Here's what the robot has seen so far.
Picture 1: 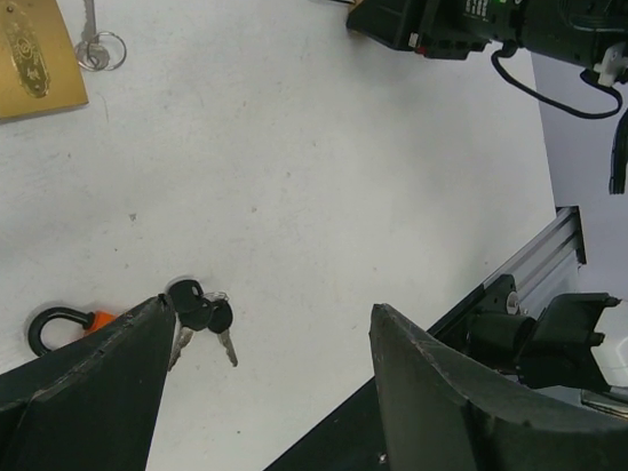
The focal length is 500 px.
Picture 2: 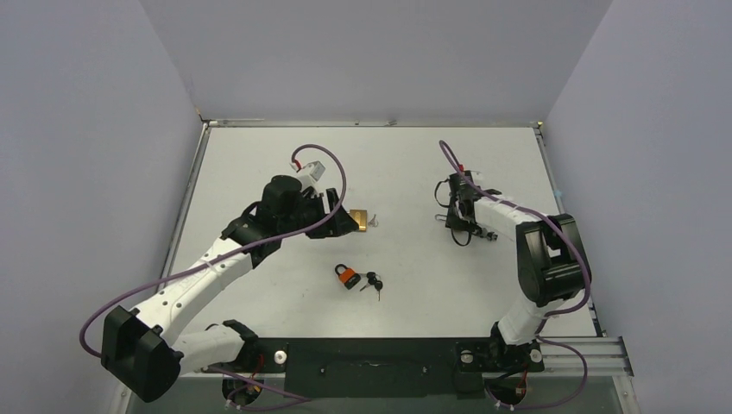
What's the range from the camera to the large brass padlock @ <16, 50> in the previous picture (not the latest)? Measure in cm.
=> Estimated at 25.3 cm.
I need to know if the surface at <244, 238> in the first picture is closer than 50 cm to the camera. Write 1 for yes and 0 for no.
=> 1
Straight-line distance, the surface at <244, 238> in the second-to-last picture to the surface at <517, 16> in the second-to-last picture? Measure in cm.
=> About 23.1 cm apart.
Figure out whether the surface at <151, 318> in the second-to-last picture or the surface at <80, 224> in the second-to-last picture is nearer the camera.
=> The surface at <151, 318> in the second-to-last picture is nearer the lens.
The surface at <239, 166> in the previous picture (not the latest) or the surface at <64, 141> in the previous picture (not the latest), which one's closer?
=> Looks like the surface at <64, 141> in the previous picture (not the latest).
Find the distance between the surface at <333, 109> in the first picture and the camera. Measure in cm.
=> Estimated at 42.8 cm.
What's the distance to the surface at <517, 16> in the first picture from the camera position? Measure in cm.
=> The camera is 31.6 cm from the surface at <517, 16> in the first picture.
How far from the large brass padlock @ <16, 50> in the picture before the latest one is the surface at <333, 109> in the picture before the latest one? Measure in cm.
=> It's about 24.6 cm.
